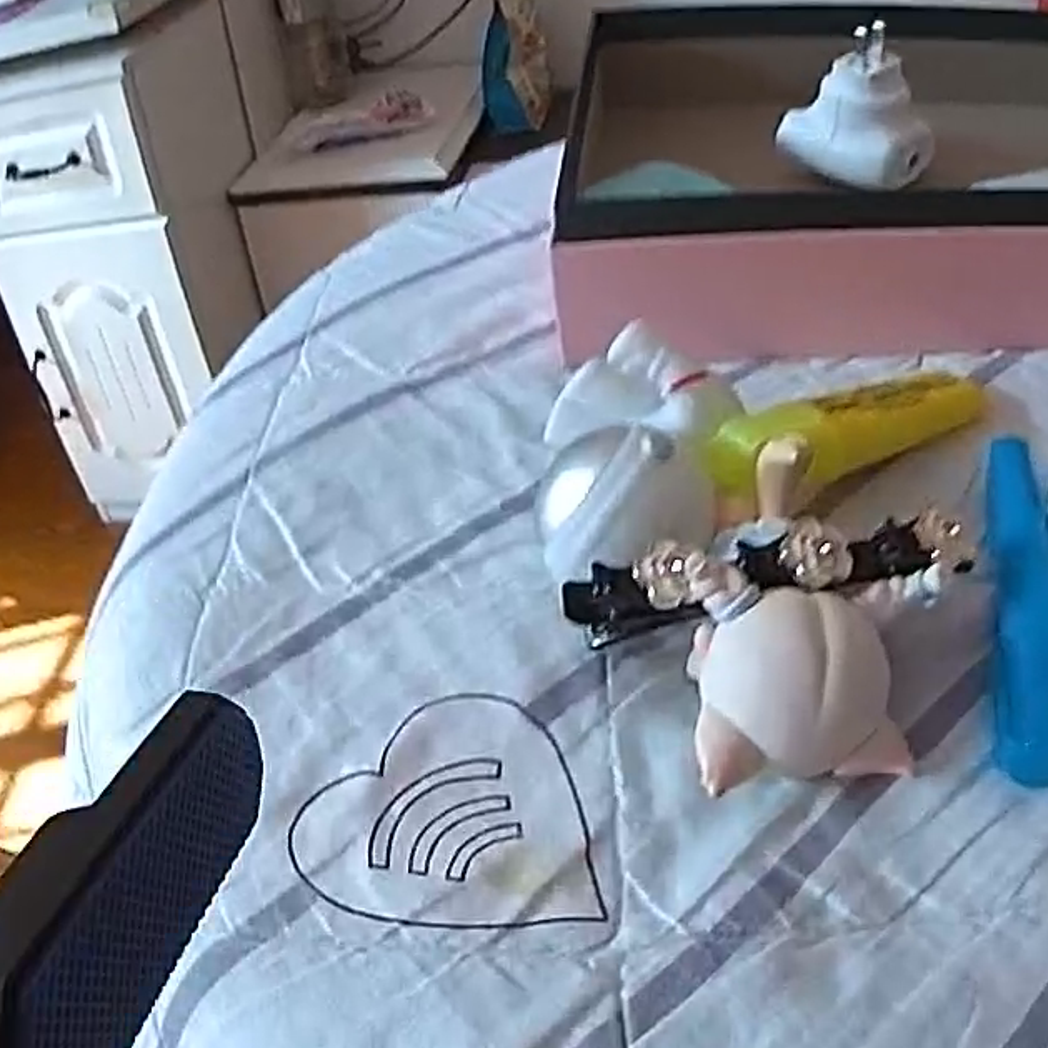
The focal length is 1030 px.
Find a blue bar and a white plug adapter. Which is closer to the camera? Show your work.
Blue bar: at (1030, 627), depth ≈ 21.4 cm
White plug adapter: at (852, 125), depth ≈ 41.3 cm
Depths: 21.4 < 41.3
Closer to the camera: blue bar
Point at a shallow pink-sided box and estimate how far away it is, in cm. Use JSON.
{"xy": [940, 287], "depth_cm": 32.7}
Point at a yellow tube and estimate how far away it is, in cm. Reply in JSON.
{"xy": [868, 424], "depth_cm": 27.5}
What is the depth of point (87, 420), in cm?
122.4
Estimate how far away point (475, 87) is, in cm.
137.5
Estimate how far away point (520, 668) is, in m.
0.23
